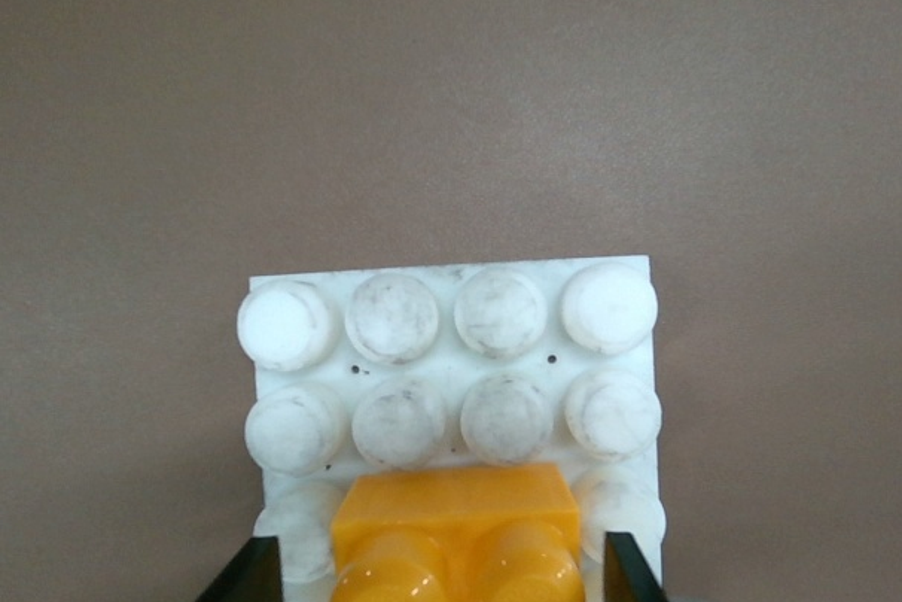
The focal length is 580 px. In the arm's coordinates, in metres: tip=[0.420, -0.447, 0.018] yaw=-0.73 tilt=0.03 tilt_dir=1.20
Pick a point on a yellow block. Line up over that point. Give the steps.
Yellow block: pixel (454, 564)
Going straight down, the gripper lands at: (444, 548)
Error right in the image ≈ 0.004 m
Error up in the image ≈ 0.005 m, ignoring height (the point only appears below the landing spot because of the viewpoint)
Image right, in the arm's axes = (cos(yaw), sin(yaw)) = (cos(-0.73), sin(-0.73)) = (0.745, -0.667)
Image up, in the arm's axes = (-sin(yaw), cos(yaw)) = (0.667, 0.745)
Move = error right × image right + error up × image up = 0.004 × (0.745, -0.667) + 0.005 × (0.667, 0.745) = (0.006, 0.001) m
New position = tip + move = (0.420, -0.447) + (0.006, 0.001) = (0.426, -0.446) m
Length of the move = √(0.006² + 0.001²) = 0.006 m
Lined up to begin with (within 0.02 m)? 0.006 < 0.02, so yes
